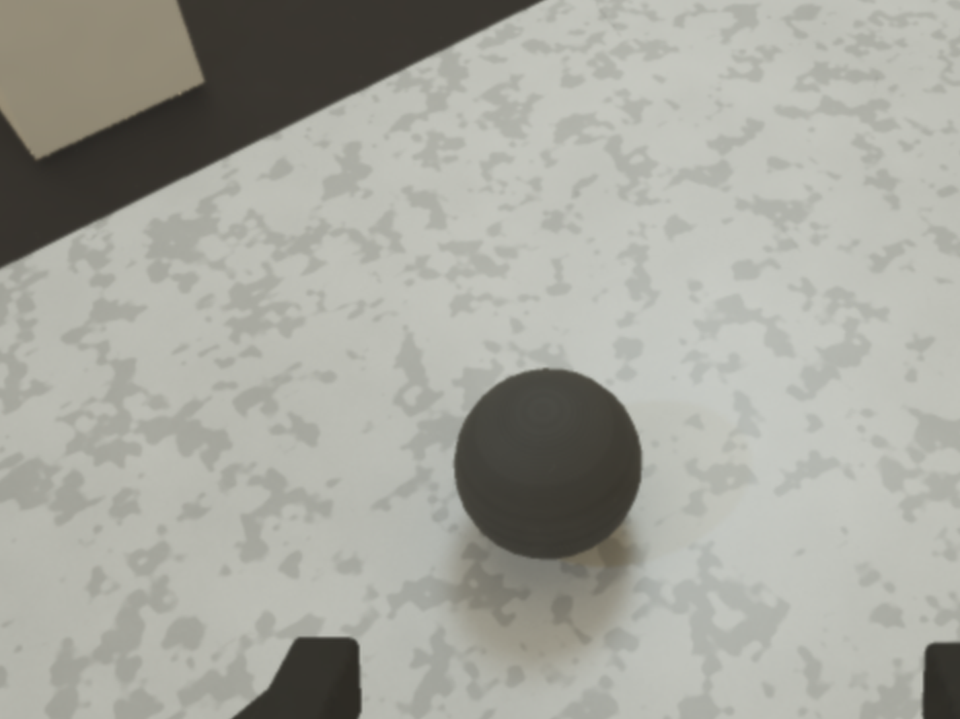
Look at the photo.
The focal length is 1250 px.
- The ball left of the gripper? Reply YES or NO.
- YES
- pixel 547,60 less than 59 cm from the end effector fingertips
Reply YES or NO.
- YES
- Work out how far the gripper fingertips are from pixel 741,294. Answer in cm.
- 20.0 cm
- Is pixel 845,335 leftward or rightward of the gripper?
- right
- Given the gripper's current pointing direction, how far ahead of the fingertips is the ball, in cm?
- 11.7 cm
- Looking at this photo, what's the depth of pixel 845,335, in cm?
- 31.1 cm
